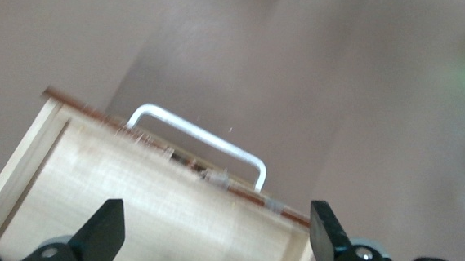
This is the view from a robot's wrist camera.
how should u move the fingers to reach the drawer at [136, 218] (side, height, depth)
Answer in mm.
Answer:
Left by 104 millimeters, down by 91 millimeters, forward by 187 millimeters
